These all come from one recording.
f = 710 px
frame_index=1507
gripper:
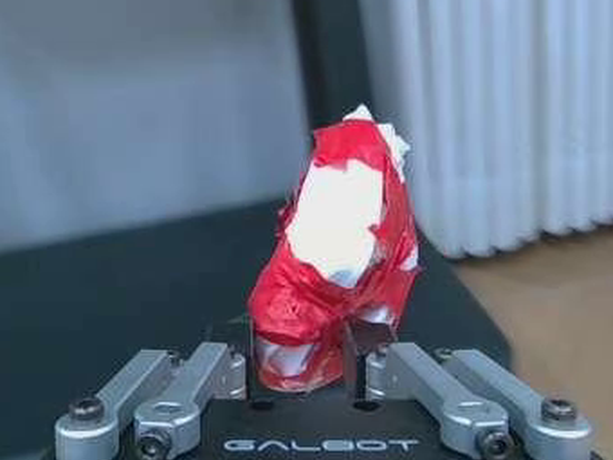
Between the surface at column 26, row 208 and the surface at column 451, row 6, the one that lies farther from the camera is the surface at column 26, row 208.
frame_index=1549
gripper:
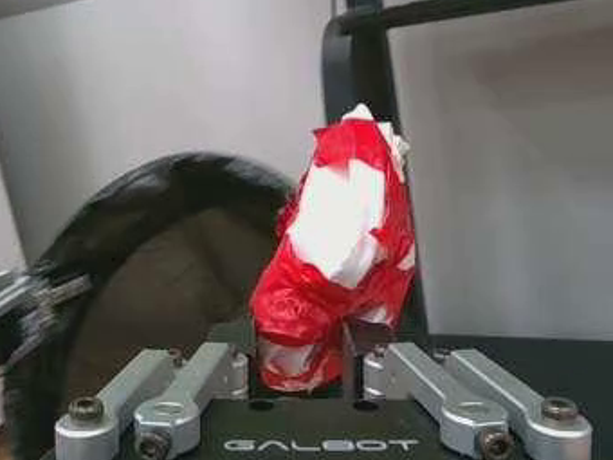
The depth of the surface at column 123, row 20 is 1.199 m.
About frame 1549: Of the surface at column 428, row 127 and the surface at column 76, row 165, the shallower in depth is the surface at column 428, row 127.
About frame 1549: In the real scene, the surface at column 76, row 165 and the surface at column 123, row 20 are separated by 0.318 m, point to point.
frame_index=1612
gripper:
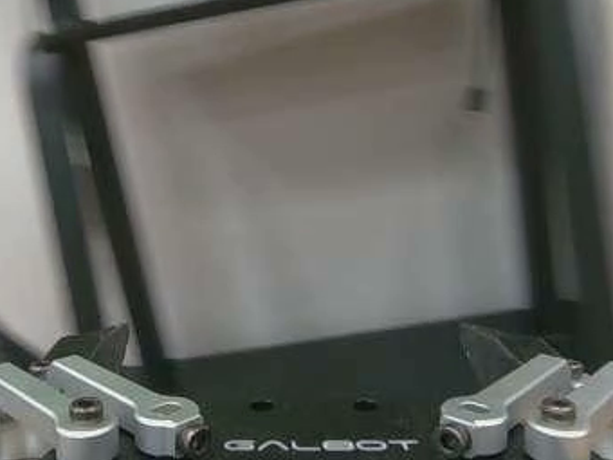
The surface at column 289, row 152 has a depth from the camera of 0.987 m.
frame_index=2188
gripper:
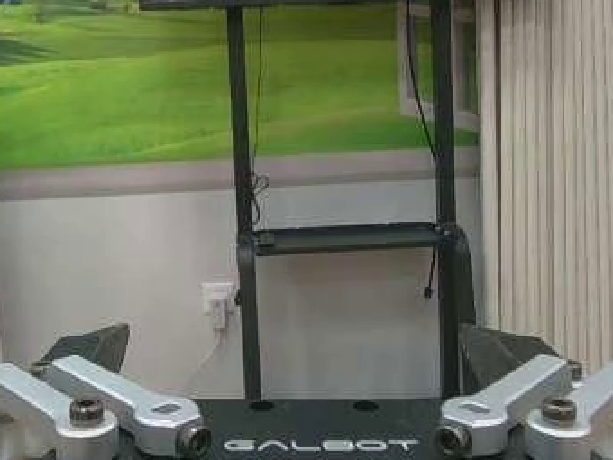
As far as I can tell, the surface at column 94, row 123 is 1.862 m from the camera.
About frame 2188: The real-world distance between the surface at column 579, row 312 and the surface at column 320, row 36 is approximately 0.979 m.
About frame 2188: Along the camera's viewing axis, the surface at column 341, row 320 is 2.000 m out.
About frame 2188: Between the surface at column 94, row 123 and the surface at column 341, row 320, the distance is 0.867 m.
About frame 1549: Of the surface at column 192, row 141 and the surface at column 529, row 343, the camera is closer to the surface at column 529, row 343.
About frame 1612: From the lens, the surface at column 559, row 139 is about 0.700 m away.
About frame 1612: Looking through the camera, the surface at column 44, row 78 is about 0.704 m away.
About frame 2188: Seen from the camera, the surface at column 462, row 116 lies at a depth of 1.902 m.
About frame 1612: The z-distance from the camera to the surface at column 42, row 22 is 0.918 m.
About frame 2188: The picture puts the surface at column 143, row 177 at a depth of 1.895 m.
